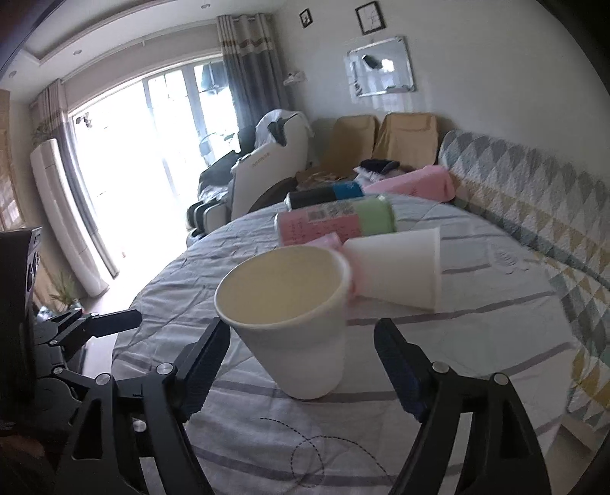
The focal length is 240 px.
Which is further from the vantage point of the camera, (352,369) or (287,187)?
(287,187)

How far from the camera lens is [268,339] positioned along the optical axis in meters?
0.09

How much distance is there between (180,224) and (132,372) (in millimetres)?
2620

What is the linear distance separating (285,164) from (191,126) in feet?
4.32

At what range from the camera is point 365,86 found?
1394 mm

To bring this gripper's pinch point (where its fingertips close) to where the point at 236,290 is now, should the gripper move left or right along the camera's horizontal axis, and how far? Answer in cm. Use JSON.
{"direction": "left", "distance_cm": 3.6}

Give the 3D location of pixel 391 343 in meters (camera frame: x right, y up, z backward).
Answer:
(0.038, -0.035, -0.089)

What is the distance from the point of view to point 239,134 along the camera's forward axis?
200.0 centimetres

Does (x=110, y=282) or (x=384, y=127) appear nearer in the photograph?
(x=384, y=127)

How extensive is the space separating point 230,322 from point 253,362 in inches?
3.55

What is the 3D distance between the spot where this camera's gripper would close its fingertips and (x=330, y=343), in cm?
2.6

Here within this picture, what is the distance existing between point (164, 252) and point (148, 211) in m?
0.52

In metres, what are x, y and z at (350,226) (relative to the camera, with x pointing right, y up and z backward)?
(0.049, 0.034, -0.227)

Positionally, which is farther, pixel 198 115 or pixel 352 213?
pixel 198 115

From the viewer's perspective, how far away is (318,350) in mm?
104

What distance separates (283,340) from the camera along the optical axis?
94 millimetres

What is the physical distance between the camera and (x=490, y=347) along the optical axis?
128 mm

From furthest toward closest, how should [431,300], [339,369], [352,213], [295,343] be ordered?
[352,213] > [431,300] > [339,369] > [295,343]

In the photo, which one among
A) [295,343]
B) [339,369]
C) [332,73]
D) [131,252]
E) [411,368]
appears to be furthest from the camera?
[131,252]

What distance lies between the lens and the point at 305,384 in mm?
121

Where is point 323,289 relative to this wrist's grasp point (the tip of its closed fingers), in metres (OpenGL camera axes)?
(0.011, 0.020, -0.002)

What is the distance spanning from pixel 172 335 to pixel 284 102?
276.6 centimetres

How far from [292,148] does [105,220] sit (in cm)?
214.0

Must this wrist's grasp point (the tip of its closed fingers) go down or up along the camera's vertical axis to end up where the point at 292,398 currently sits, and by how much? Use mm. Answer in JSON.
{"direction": "down", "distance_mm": 57}

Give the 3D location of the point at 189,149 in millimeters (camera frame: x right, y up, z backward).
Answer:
(-1217, 1221, -2169)

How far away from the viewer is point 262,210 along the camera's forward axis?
0.46m

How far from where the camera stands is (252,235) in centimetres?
36.5
